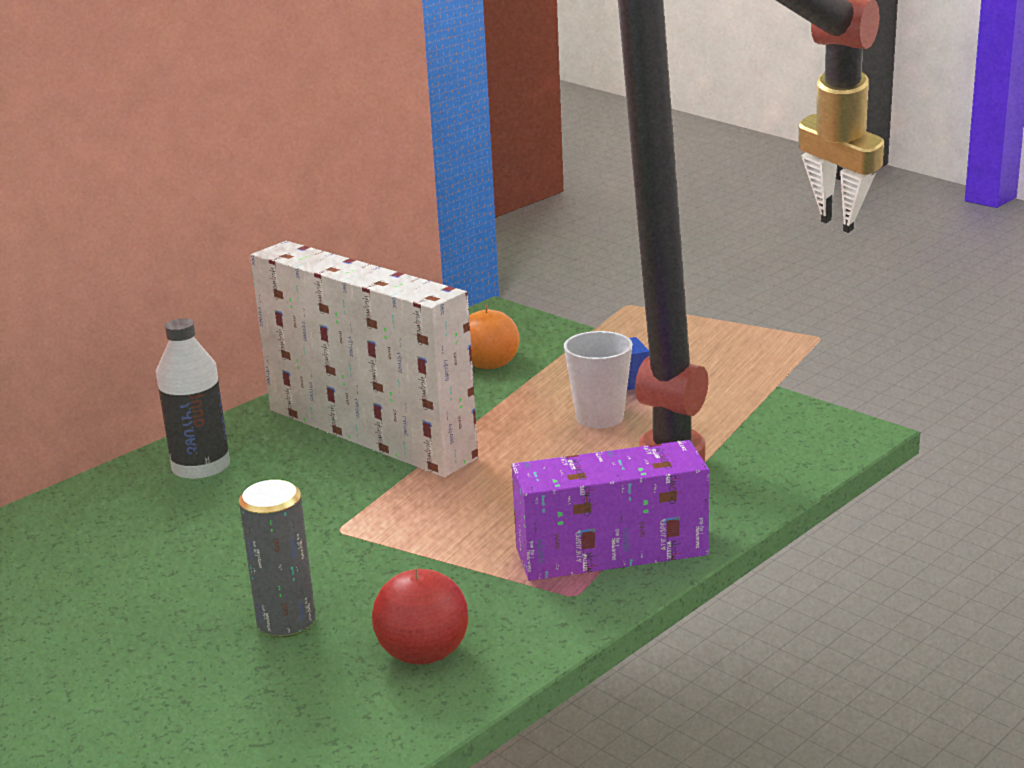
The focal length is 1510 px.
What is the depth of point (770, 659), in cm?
242.2
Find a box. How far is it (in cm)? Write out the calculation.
Location: (611, 509)
Edges: (515, 522), (708, 497)
Span in pixels = sqrt((708 - 515)**2 + (522 - 497)**2) = 195 px
Actual span ~ 18.1 cm
Depth = focal length * actual span / span in pixels = 1510 * 18.1 / 195 = 140.2 cm
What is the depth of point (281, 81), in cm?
184.5
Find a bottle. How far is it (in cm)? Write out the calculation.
Location: (191, 404)
Edges: (178, 319), (202, 476)
Span in pixels = sqrt((202 - 178)**2 + (476 - 319)**2) = 159 px
Actual span ~ 17.2 cm
Depth = focal length * actual span / span in pixels = 1510 * 17.2 / 159 = 163.3 cm
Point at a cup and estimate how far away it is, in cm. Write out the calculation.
Location: (598, 376)
Edges: (598, 331), (598, 427)
Span in pixels = 427 - 331 = 96 px
Actual span ~ 11.0 cm
Depth = focal length * actual span / span in pixels = 1510 * 11.0 / 96 = 173.0 cm
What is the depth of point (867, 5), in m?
1.616
